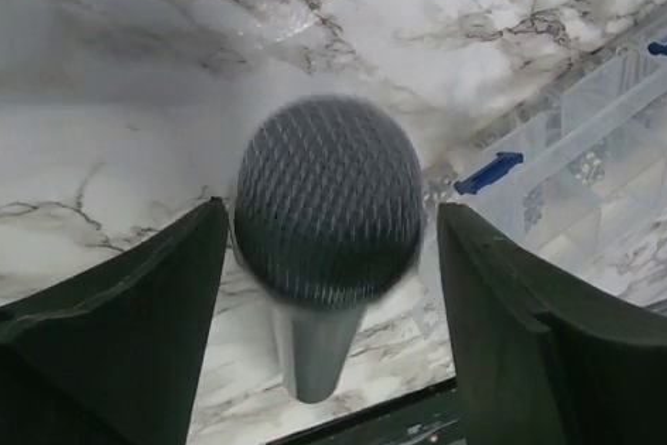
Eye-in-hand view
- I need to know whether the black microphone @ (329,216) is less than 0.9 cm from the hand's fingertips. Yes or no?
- No
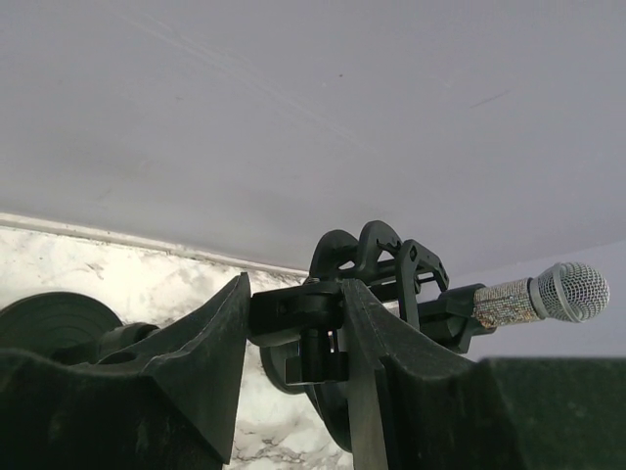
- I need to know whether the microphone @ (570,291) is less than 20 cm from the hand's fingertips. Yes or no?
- No
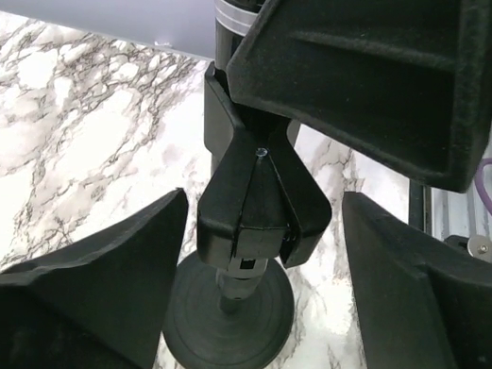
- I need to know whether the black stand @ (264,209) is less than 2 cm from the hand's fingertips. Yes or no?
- No
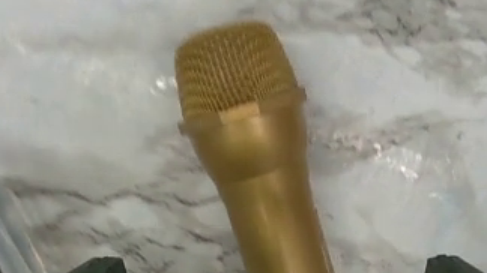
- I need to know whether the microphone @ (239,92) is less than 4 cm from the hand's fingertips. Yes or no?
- No
